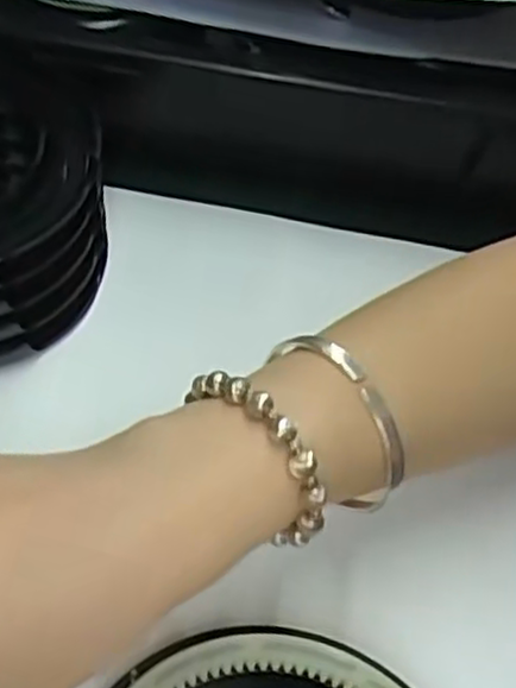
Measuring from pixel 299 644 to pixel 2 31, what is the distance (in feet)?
0.972

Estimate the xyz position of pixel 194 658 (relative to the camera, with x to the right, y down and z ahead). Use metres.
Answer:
(-0.021, 0.101, 0.261)

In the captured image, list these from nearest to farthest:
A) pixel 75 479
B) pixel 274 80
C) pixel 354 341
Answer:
1. pixel 75 479
2. pixel 354 341
3. pixel 274 80

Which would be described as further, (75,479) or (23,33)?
(23,33)

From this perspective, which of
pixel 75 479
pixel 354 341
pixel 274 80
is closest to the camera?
pixel 75 479

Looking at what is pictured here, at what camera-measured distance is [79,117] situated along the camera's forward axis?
0.350m

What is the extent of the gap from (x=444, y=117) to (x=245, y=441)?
0.730 feet

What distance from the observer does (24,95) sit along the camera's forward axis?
0.349m

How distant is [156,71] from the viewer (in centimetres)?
37.4

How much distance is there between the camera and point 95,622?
0.670 feet

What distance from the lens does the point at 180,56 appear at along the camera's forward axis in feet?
1.215

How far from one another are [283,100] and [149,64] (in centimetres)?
6.5

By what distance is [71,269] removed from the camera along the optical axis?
0.341 m

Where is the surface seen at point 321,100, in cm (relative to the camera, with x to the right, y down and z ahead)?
(2.9, -11.3, 38.4)

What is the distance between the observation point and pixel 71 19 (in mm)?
380

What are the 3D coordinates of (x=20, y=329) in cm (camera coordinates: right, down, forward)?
(-9.6, -0.6, 32.4)

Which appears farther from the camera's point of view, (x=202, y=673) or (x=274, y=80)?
(x=274, y=80)

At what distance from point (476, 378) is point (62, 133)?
0.638 ft

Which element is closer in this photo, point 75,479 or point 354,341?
point 75,479

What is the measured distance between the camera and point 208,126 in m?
0.409

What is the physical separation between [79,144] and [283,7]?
0.133 m

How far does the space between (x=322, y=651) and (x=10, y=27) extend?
0.992 ft

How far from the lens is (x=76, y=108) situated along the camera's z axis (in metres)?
0.354
